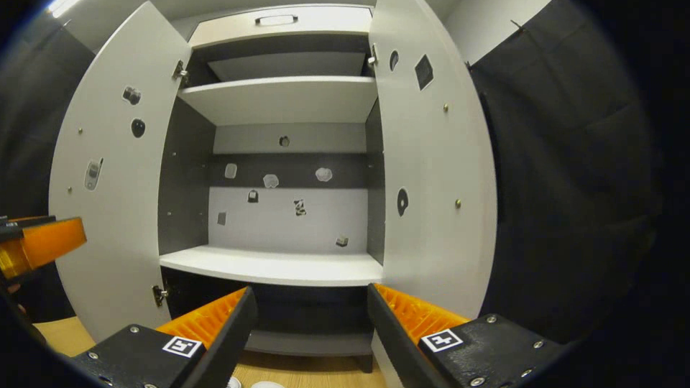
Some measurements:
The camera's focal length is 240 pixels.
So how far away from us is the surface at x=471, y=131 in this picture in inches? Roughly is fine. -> 6 inches.
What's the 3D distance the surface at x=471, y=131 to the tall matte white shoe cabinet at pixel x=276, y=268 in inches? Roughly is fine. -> 18 inches.
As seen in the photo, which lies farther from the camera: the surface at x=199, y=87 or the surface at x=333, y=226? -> The surface at x=333, y=226.
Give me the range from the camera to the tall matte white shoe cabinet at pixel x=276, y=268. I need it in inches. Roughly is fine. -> 18 inches.
